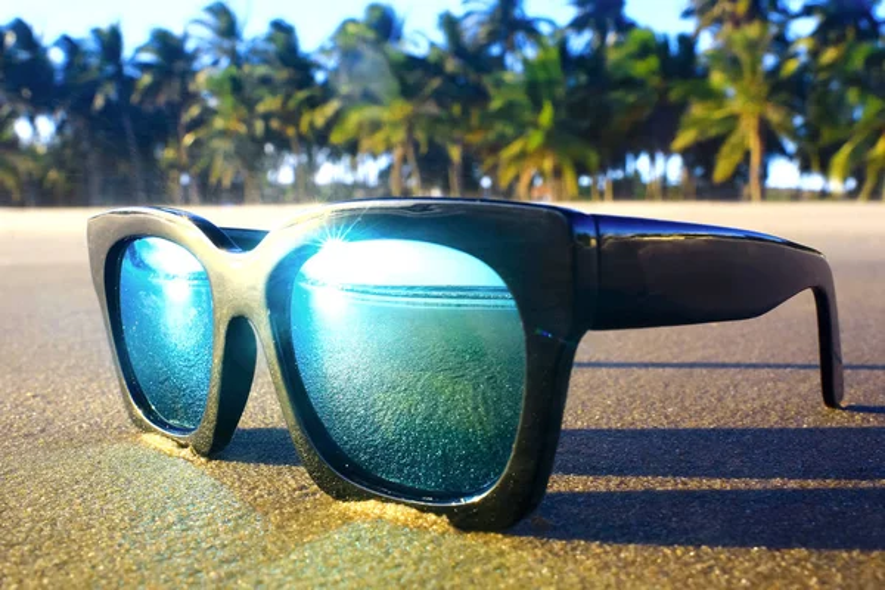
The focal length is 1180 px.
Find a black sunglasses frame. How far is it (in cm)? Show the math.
Position in the image: (519, 252)
Edges: (112, 329), (832, 294)
Span in pixels = sqrt((832 - 112)**2 + (329 - 294)**2) = 721 px
True span ~ 15.1 cm
Depth = focal length * true span / span in pixels = 1180 * 15.1 / 721 = 24.7 cm
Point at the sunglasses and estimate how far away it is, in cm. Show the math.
Position in the image: (413, 329)
Edges: (112, 347), (832, 311)
Span in pixels = sqrt((832 - 112)**2 + (347 - 311)**2) = 721 px
True span ~ 16.6 cm
Depth = focal length * true span / span in pixels = 1180 * 16.6 / 721 = 27.2 cm
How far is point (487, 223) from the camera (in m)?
0.236
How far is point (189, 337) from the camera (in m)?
0.316
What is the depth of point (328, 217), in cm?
25.4
